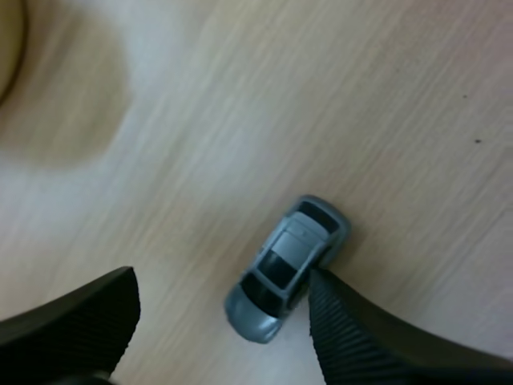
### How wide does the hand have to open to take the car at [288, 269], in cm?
around 2.3 cm

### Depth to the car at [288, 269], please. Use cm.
around 11.4 cm

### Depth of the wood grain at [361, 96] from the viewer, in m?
around 0.128 m

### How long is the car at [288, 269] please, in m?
around 0.065 m

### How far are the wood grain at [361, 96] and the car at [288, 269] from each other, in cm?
around 7.6 cm

